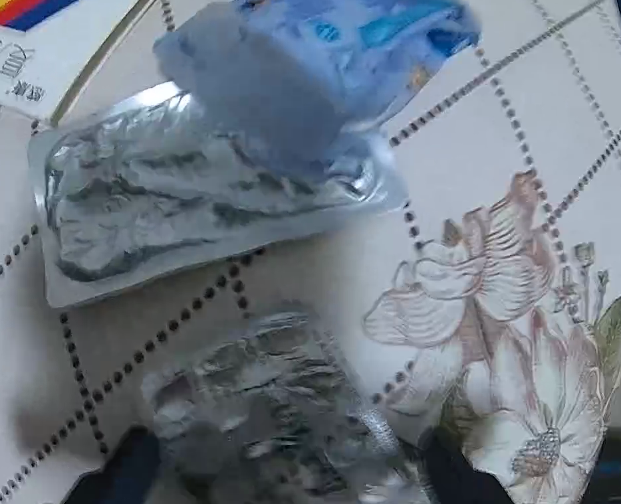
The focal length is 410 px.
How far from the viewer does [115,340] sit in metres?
0.111

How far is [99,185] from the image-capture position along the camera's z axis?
115mm

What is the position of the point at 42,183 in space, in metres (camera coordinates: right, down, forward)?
(-0.086, -0.026, 0.112)

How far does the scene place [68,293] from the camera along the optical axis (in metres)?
0.107

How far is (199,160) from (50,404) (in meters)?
0.091

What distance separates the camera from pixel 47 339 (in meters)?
0.108

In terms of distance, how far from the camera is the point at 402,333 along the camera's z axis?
12.1cm

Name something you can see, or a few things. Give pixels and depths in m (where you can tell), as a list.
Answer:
- silver blister pack [272, 423]: 0.108 m
- blue plastic wrapper [331, 46]
- larger foil sachet [193, 211]: 0.115 m

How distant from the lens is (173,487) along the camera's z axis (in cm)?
10.6

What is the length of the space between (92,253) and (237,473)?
0.257ft

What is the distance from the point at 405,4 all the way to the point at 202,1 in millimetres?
77

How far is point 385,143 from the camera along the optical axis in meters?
0.128

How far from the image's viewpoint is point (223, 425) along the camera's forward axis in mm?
107

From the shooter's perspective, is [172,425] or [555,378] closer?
[172,425]

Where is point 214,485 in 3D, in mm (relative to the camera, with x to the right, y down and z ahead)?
(-28, 68, 104)

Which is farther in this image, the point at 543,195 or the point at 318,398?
the point at 543,195

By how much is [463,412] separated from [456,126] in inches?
3.84
